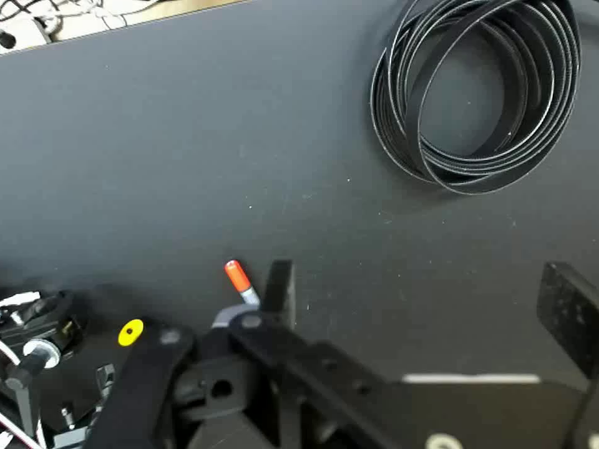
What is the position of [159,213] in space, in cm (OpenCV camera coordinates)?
(-16.1, -1.3, 54.4)

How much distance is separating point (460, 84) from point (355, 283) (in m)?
0.28

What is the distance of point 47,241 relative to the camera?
547 mm

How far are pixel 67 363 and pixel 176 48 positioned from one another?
418mm

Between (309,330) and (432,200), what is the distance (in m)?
0.24

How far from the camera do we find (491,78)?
20.11 inches

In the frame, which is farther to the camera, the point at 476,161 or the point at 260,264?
the point at 260,264

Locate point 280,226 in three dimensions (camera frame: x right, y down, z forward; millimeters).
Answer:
(-22, 3, 562)

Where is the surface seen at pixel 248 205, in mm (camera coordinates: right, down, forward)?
(-60, -22, 548)

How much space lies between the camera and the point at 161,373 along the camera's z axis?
97mm

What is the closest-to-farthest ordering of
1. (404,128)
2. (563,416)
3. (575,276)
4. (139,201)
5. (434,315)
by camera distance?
(563,416), (575,276), (404,128), (139,201), (434,315)

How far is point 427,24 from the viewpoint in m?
0.44

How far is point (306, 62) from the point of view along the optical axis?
1.615 ft

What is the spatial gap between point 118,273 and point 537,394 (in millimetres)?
548

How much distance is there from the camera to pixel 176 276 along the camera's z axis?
576 millimetres

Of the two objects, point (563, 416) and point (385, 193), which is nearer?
point (563, 416)

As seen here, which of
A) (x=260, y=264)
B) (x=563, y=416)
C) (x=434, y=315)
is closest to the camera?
(x=563, y=416)

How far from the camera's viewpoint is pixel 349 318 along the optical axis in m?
0.62

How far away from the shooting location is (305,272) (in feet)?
1.93

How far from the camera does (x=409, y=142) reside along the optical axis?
449mm

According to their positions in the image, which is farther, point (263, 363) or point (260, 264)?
point (260, 264)

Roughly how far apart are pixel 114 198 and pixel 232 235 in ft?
0.45

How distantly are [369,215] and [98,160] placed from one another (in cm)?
31.4
